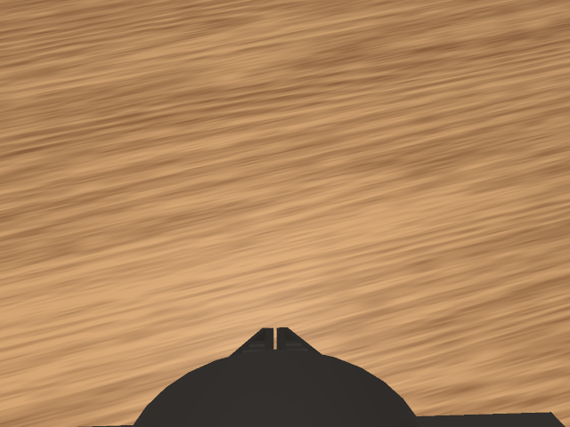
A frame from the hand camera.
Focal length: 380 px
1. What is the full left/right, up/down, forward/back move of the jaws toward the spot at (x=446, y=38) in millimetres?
Right by 137 mm, up by 140 mm, forward by 193 mm.
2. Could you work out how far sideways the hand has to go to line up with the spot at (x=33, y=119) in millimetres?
Left by 174 mm.
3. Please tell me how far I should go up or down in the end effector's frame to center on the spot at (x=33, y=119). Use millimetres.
Up by 78 mm.
